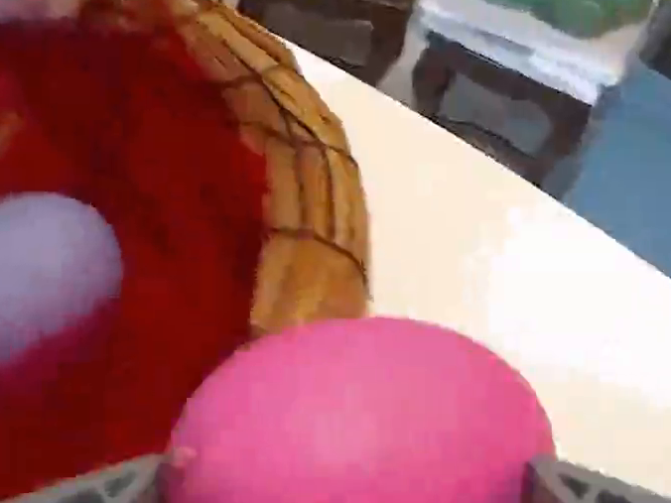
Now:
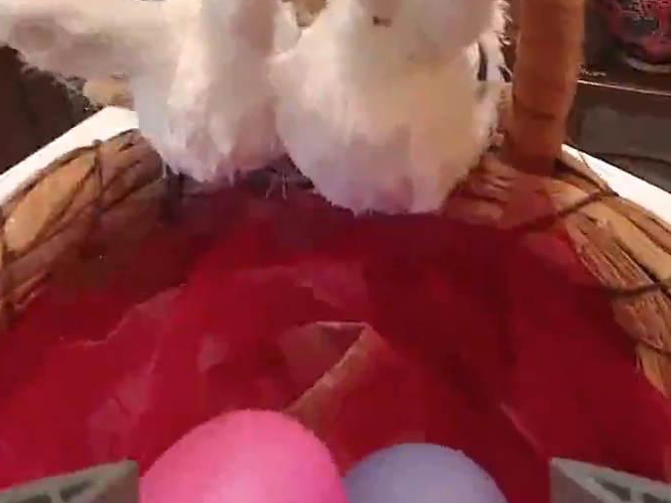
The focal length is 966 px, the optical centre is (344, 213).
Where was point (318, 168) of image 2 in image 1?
out of view
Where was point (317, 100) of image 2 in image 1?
out of view
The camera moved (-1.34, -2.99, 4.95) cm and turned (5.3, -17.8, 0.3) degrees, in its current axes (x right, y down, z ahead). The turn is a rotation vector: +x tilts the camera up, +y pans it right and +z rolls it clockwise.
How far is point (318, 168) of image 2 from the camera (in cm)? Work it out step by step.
Same point in image 1: out of view, so can't triangulate
Estimated depth ≈ 23.7 cm
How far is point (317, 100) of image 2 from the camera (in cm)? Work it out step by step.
Same point in image 1: out of view, so can't triangulate
Estimated depth ≈ 22.4 cm
